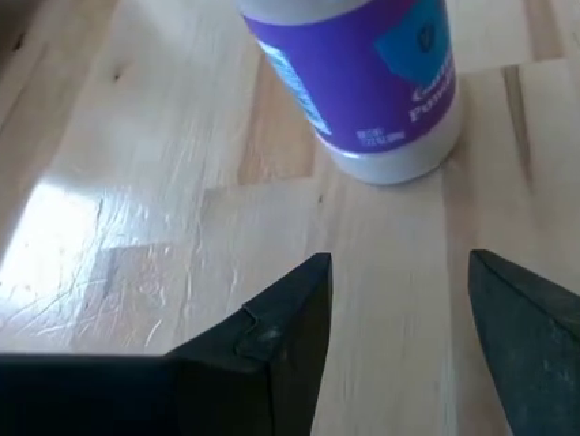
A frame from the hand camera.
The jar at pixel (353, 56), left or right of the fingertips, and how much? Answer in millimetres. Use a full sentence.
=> The lateral offset of the jar at pixel (353, 56) from the gripper fingertips is 11 mm left.
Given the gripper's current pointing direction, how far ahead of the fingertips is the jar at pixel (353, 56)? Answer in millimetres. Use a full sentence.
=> Along the tool axis, the jar at pixel (353, 56) sits beyond the tool tip by 5 mm.
